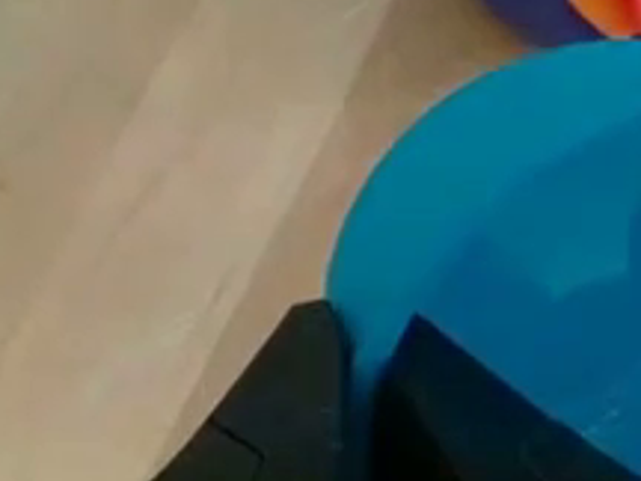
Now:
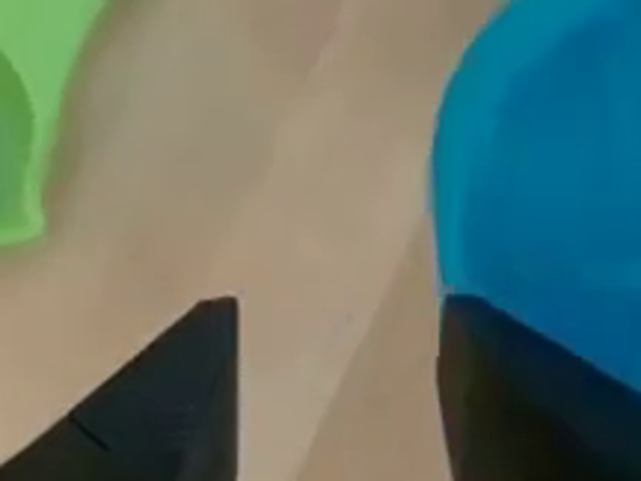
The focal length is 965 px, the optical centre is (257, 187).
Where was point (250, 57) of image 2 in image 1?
out of view
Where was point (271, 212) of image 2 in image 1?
[147, 157]
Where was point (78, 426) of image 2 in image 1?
on the gripper
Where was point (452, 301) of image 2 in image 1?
on the gripper
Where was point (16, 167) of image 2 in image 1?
out of view
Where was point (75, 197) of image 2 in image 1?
out of view
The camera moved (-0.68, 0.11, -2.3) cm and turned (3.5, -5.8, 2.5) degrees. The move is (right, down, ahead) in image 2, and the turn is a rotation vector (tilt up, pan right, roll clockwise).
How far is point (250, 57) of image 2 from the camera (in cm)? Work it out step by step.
Match in image 1: out of view, so can't triangulate
Depth by eye ≈ 26.4 cm
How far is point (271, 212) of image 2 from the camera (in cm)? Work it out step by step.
Match in image 1: (147, 157)
Lens distortion: small
With the camera's turn undone = (147, 157) rotated by (-3.5, 5.8, -2.5) degrees = (245, 219)
Disparity in x = 245 - 271 = -26 px
Pixels from centre = 245 - 257 = -12 px
Depth = (focal length * move right - pixels from centre * move ahead) / disparity = (965 * (-0.68) - (-12) * (-2.3)) / (-26) = (-656.2 - 27.6) / (-26) = -683.8 / (-26) = 26.3 cm
